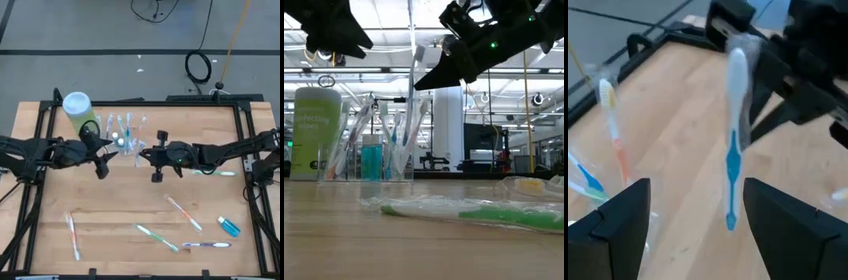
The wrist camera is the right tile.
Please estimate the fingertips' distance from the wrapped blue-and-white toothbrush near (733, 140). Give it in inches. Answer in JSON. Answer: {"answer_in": 3.6}
